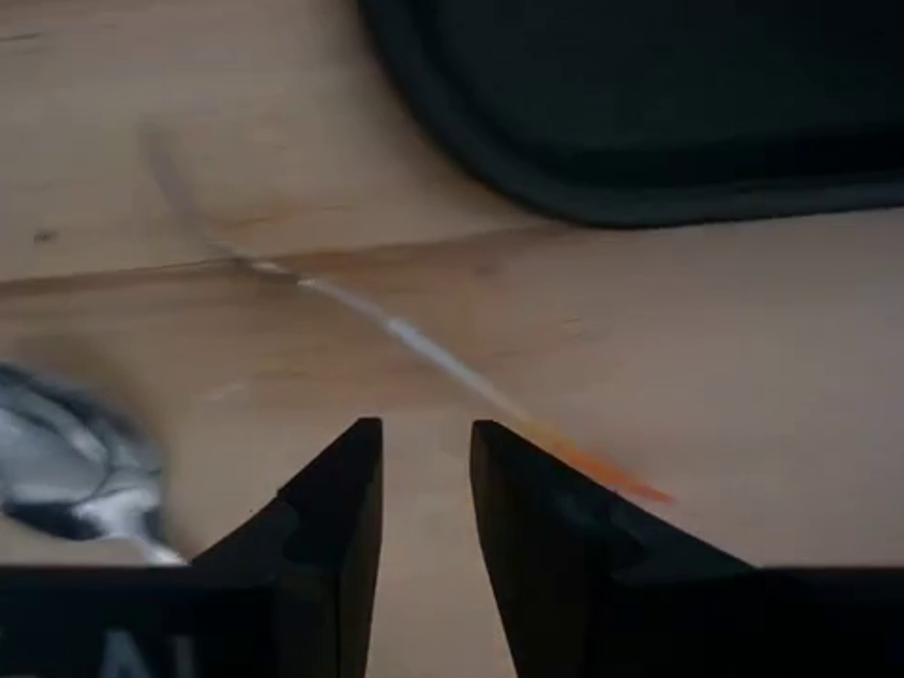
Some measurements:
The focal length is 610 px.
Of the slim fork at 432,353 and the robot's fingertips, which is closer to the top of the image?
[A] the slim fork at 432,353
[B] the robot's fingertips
[A] the slim fork at 432,353
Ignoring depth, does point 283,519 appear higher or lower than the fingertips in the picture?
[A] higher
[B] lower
[B] lower
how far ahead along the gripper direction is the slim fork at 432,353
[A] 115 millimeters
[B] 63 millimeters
[B] 63 millimeters
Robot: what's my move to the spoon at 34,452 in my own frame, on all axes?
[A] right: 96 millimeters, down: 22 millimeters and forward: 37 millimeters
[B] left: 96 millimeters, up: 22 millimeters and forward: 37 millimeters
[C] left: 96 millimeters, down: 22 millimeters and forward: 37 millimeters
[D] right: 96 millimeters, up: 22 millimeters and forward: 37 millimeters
[C] left: 96 millimeters, down: 22 millimeters and forward: 37 millimeters
